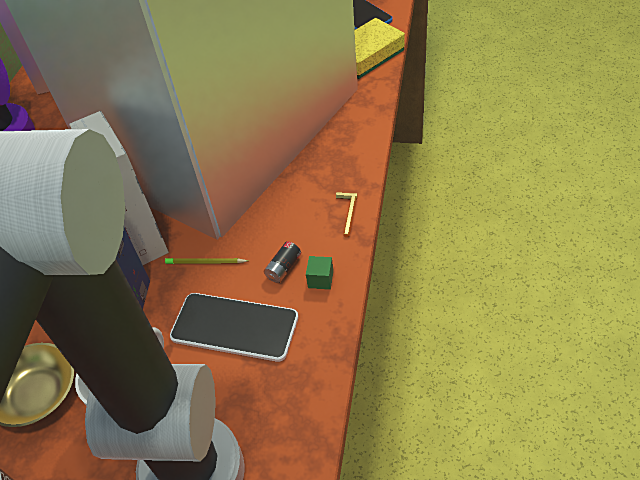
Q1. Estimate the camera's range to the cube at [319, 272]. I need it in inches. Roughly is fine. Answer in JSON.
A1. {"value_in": 32}

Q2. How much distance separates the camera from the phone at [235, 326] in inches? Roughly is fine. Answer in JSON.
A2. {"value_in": 32}

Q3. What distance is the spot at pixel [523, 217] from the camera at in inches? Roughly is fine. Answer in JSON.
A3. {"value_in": 68}

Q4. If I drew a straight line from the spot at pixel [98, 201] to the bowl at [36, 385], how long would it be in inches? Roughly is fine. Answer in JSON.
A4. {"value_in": 19}

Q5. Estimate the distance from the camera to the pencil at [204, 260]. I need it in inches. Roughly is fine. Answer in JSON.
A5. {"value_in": 34}

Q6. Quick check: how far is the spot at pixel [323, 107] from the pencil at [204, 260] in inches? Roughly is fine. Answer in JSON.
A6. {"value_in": 12}

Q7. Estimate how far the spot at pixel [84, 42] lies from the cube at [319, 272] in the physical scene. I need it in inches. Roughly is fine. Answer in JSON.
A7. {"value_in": 15}

